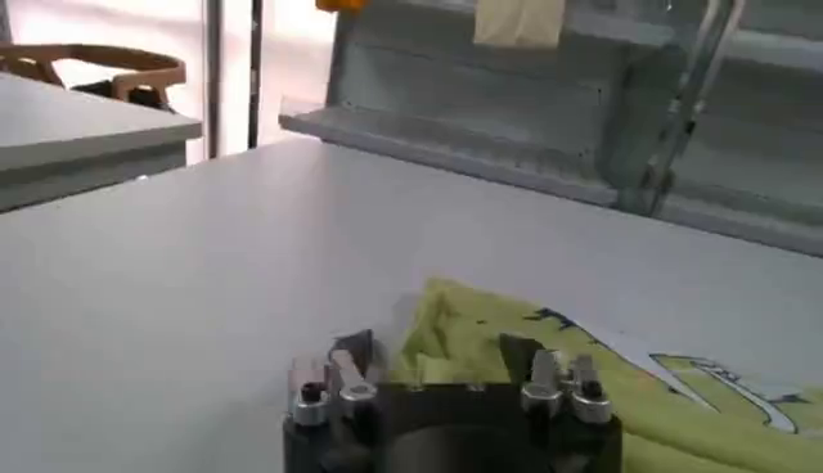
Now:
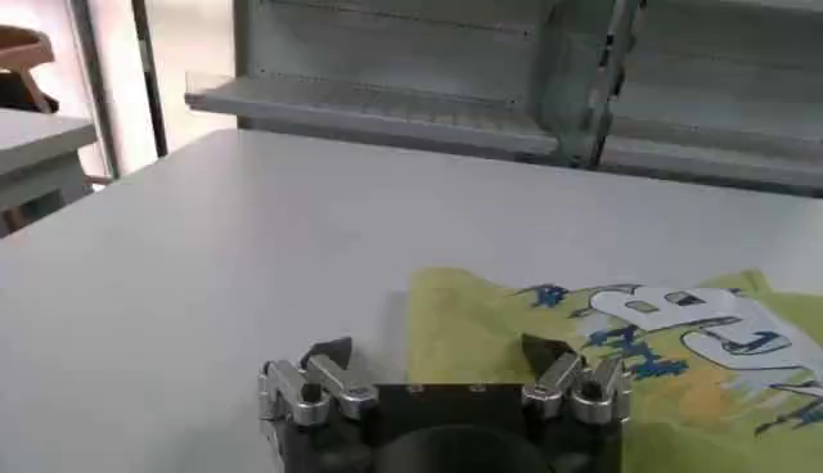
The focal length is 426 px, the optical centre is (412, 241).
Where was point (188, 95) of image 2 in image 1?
[281, 116]
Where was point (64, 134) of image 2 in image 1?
[177, 127]
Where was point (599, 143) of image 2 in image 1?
[657, 199]
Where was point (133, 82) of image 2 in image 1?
[240, 101]
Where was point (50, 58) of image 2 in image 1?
[183, 79]
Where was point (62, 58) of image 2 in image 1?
[191, 80]
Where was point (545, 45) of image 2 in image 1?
[620, 104]
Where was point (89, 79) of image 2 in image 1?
[207, 98]
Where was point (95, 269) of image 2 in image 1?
[178, 216]
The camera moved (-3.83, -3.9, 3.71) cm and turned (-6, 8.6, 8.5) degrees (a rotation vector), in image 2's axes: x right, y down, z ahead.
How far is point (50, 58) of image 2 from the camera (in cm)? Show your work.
In image 1: (183, 79)
Lens distortion: small
Corrected for the turn = (183, 79) rotated by (6, -8.6, -8.5) degrees = (50, 52)
Parallax in y = 52 − 58 = -6 px, too small to triangulate
Depth ≈ 141.9 cm
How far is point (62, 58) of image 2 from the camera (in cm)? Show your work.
In image 1: (191, 80)
Lens distortion: small
Corrected for the turn = (191, 80) rotated by (6, -8.6, -8.5) degrees = (60, 52)
Parallax in y = 52 − 58 = -6 px, too small to triangulate
Depth ≈ 159.8 cm
